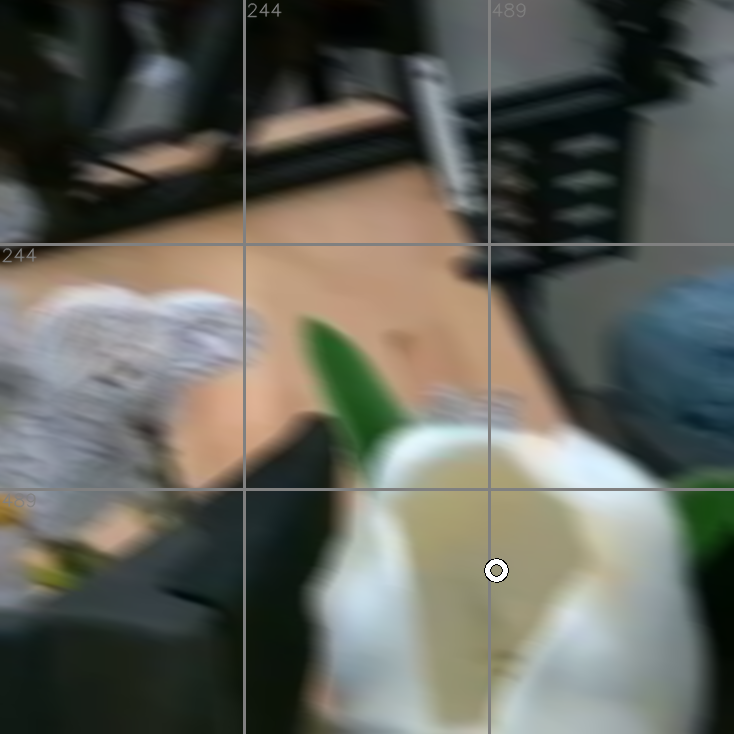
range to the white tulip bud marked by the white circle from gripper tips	37 mm
